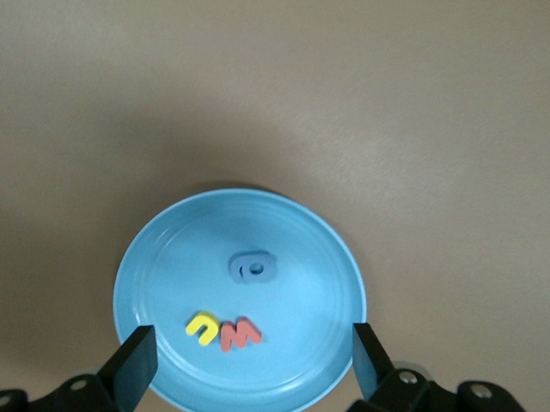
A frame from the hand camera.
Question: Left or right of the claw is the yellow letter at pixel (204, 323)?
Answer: left

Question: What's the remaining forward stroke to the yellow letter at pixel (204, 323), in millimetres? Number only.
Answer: 105

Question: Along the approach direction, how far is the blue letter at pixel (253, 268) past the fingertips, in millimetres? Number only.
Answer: 105

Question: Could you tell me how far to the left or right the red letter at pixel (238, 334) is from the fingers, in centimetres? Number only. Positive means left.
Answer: 2.0

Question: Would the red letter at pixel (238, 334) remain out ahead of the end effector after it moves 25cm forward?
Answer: no

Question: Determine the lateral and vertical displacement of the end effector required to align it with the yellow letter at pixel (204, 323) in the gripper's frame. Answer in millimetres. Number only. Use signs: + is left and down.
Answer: 47, 48

